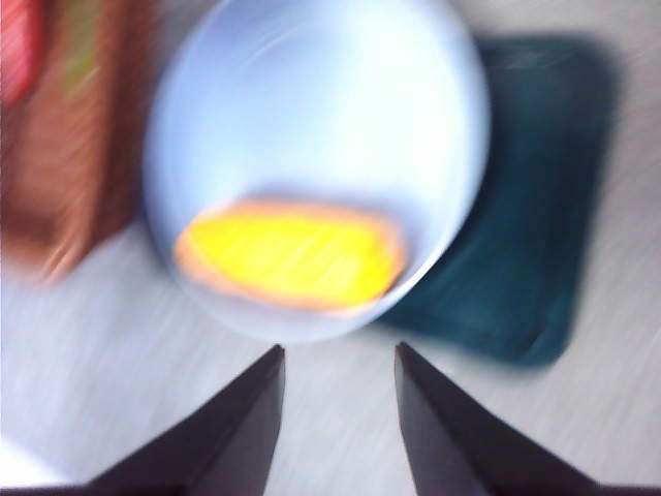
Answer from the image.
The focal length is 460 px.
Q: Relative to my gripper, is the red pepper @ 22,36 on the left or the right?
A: left
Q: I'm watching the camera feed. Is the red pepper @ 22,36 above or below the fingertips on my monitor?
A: above
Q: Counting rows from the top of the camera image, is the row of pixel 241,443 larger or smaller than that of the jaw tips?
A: larger
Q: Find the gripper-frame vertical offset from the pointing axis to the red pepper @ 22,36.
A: 0.094 metres up
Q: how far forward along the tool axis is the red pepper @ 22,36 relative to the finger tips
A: roughly 0.291 metres
